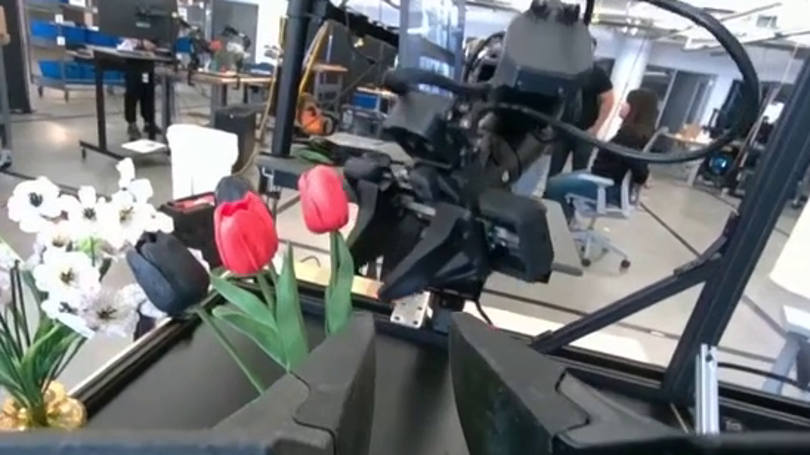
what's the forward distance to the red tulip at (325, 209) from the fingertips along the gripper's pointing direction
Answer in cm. 22.6 centimeters from the fingertips.
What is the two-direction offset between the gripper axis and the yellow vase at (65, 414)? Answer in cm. Go 28.1 centimeters left and 22.6 centimeters down.
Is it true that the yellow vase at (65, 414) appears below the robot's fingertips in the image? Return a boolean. True.
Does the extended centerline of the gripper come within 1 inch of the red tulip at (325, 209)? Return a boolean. False
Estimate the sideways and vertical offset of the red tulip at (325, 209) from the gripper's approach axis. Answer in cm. Move the gripper 4.2 centimeters left and 3.3 centimeters down.
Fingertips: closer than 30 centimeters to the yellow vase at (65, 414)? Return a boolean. False
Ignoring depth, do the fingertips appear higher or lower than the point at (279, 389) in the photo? The fingertips are higher in the photo.
